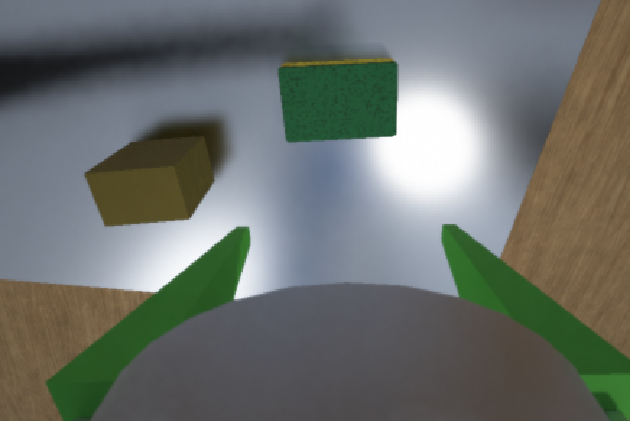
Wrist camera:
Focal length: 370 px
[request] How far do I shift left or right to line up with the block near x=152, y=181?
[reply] Left by 6.5 inches.
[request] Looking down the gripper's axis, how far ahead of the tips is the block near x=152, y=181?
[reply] Approx. 7.3 inches.
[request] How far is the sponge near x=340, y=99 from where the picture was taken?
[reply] Approx. 13.8 inches.
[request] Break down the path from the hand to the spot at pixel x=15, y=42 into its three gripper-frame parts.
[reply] Left by 12.0 inches, then up by 1.9 inches, then forward by 10.3 inches.
